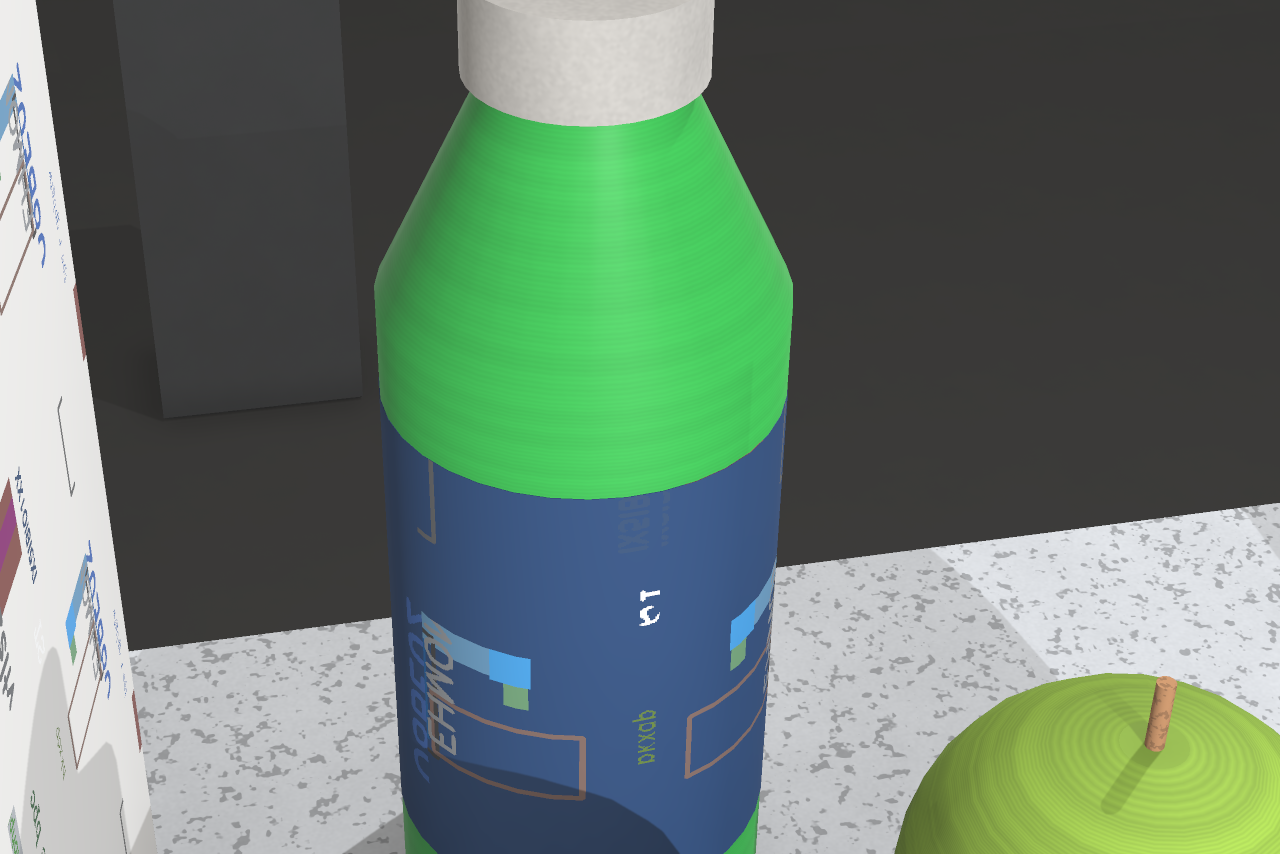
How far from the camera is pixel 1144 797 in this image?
277mm

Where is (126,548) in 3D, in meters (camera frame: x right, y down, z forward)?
(-0.396, 0.094, 1.765)

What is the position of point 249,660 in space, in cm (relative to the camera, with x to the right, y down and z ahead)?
(-6.5, 3.9, 38.2)

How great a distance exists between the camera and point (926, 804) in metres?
0.29

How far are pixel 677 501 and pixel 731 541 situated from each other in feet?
0.04

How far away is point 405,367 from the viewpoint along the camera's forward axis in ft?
0.91

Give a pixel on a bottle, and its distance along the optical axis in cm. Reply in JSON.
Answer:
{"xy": [582, 446], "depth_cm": 27.1}

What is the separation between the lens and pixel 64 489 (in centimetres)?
26.7

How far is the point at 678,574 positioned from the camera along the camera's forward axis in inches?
11.24

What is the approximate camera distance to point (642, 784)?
0.997 ft

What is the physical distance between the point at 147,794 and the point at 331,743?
0.05 metres

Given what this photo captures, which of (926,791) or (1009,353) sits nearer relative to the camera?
(926,791)

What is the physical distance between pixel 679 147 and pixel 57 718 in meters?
0.10

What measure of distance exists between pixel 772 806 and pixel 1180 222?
6.364 feet

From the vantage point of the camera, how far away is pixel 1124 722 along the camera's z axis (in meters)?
0.29

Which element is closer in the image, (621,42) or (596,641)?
(621,42)

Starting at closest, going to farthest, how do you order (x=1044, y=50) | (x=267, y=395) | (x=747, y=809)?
(x=747, y=809)
(x=267, y=395)
(x=1044, y=50)

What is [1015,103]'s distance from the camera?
7.914 ft
